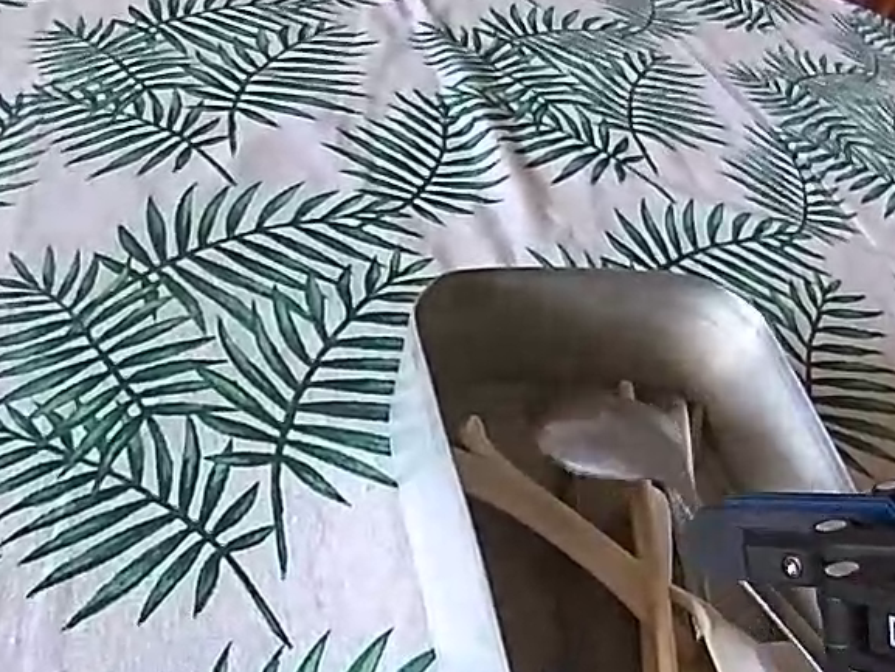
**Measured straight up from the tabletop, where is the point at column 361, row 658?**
Approximately 0.0 centimetres

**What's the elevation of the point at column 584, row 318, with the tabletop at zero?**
Approximately 3.6 centimetres

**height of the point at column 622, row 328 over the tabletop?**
Approximately 3.2 centimetres

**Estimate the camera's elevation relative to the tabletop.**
Approximately 23.4 centimetres

